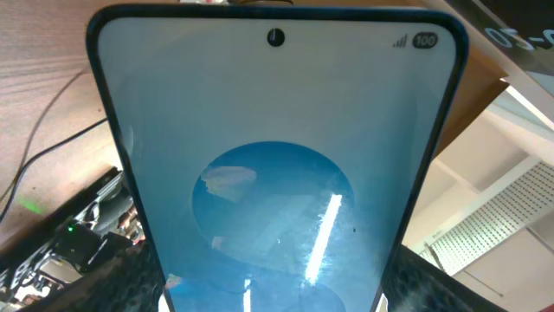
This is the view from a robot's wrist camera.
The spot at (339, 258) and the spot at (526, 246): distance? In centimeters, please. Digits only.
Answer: 333.6
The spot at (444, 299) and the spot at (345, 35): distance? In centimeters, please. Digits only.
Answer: 6.3
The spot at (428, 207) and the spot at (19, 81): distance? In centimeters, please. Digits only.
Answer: 345.1
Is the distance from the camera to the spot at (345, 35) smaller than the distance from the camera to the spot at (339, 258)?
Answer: Yes
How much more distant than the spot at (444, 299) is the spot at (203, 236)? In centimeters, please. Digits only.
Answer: 3.0
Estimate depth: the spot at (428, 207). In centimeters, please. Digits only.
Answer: 307.2
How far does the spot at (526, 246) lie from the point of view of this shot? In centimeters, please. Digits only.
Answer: 248.2
